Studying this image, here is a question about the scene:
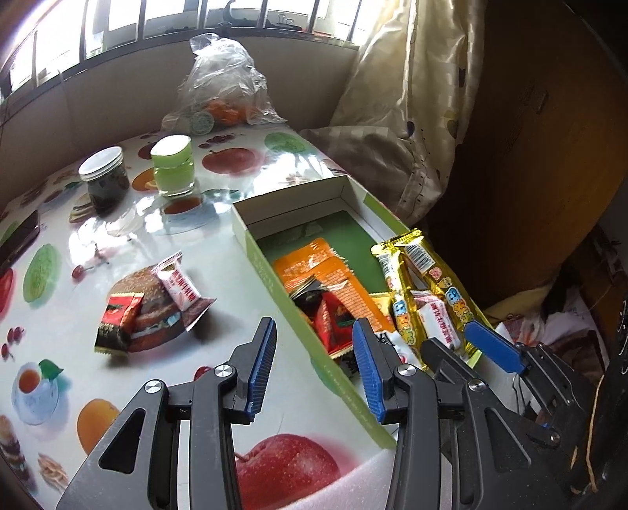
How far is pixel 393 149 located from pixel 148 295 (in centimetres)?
60.3

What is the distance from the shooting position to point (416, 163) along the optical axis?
549 millimetres

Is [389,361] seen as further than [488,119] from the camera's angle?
No

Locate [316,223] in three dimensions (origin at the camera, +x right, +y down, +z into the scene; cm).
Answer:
(0.5, -4.5, 26.3)

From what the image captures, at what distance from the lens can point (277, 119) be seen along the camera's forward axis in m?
0.381

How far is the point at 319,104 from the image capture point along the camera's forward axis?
584 mm

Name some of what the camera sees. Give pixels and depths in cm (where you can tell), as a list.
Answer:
- curtain [412,98]: 44.2 cm
- clear plastic bag [224,86]
- green-lidded glass [173,165]
- red packet [334,322]: 15.7 cm
- red-black packet [118,322]: 14.2 cm
- orange packet [326,271]: 20.4 cm

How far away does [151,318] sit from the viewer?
16.7cm

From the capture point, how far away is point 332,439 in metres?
0.141

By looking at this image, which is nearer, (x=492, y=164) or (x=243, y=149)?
(x=243, y=149)

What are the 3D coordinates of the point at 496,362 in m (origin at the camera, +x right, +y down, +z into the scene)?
(0.131, 0.070, 0.123)

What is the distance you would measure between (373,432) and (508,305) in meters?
0.853

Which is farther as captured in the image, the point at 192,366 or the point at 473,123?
the point at 473,123

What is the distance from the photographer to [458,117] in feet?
1.453

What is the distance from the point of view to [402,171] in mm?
570

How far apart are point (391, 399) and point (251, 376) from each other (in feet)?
0.158

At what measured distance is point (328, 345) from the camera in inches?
5.88

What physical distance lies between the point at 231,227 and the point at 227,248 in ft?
0.085
